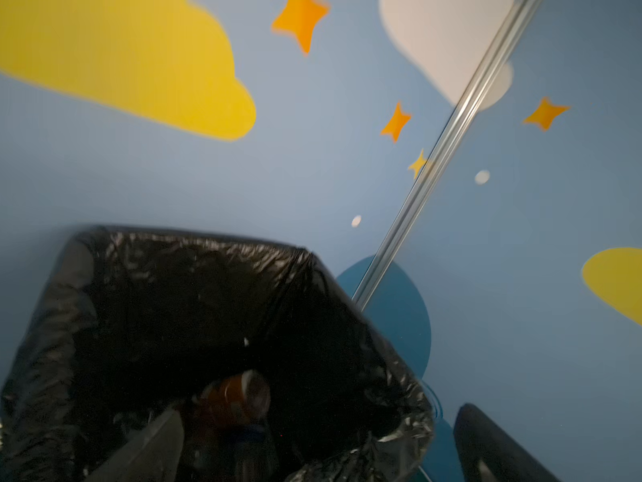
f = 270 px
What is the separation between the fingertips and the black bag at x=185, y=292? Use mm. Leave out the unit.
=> 298
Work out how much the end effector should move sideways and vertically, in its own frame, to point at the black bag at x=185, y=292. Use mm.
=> left 162 / down 98
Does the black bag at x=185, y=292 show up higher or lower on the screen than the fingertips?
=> higher
